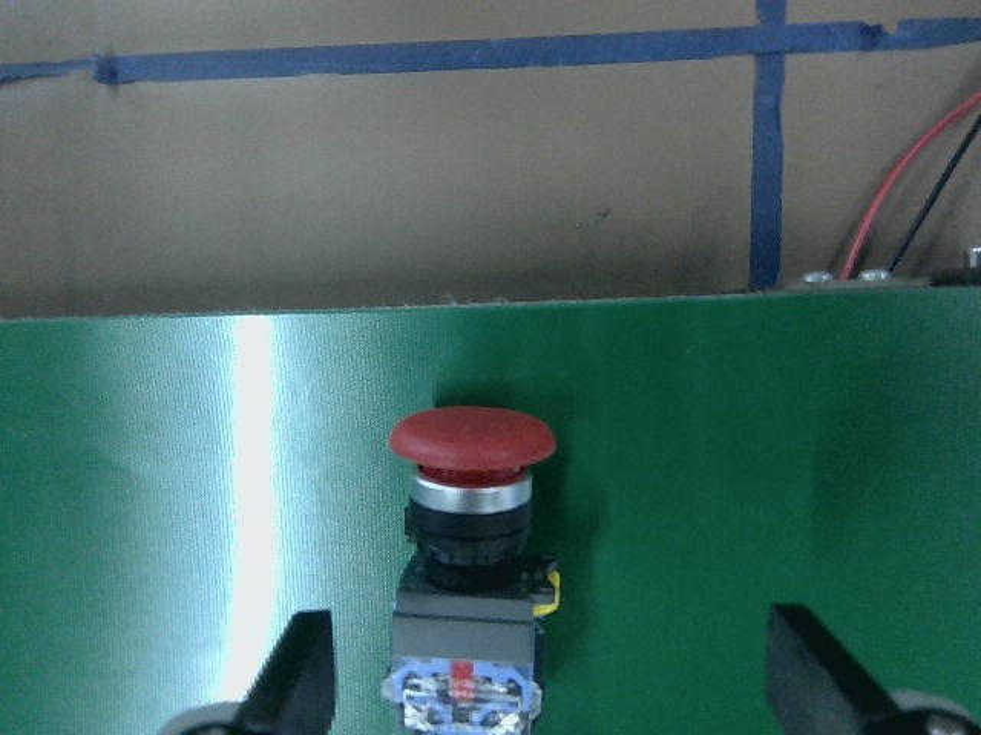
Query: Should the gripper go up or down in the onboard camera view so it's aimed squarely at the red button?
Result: up
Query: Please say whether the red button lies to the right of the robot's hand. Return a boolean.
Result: false
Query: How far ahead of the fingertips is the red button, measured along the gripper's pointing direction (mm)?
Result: 14 mm
